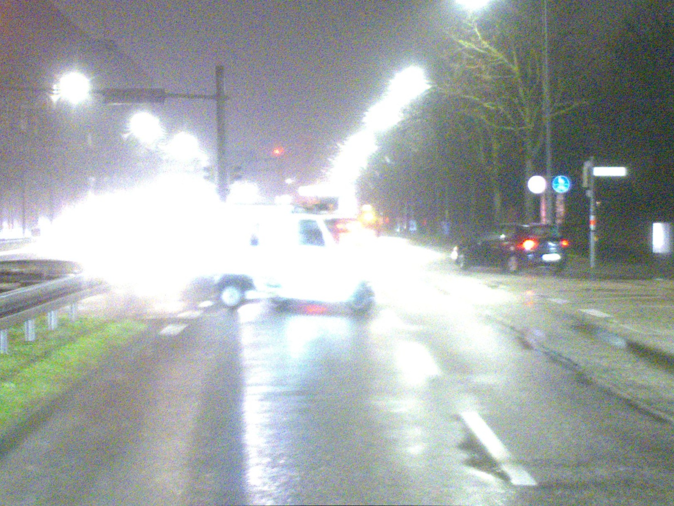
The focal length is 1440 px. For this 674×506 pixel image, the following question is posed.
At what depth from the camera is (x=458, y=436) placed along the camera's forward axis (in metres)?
10.5

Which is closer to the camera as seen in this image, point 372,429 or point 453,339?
point 372,429

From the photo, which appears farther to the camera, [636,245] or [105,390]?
[636,245]

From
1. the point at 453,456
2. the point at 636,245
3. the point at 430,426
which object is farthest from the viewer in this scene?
the point at 636,245

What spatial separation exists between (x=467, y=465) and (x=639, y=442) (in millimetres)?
1761

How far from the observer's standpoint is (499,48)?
57.7 metres

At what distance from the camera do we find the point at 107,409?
39.0 feet

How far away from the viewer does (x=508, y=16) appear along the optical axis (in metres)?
56.5

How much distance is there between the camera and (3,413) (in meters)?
10.1

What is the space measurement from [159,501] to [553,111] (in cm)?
4604

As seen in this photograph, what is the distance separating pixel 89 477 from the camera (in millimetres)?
8862

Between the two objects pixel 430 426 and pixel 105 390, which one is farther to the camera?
pixel 105 390

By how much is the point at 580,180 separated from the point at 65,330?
3844 cm

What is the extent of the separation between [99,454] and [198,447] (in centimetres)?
77

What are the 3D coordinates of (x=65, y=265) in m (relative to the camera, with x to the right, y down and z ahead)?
(-3.60, 0.17, 19.08)

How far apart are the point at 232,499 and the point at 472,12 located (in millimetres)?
51992

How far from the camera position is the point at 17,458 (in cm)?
945

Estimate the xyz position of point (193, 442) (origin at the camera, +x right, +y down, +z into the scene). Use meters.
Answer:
(-1.02, 1.34, 10.26)

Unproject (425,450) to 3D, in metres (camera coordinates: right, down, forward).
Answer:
(0.61, 1.34, 9.92)

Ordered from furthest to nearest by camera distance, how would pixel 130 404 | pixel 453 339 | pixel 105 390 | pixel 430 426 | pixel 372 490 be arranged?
pixel 453 339
pixel 105 390
pixel 130 404
pixel 430 426
pixel 372 490

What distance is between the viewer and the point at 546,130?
52.7m

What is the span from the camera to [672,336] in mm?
18399

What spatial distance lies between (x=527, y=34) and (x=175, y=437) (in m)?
49.8
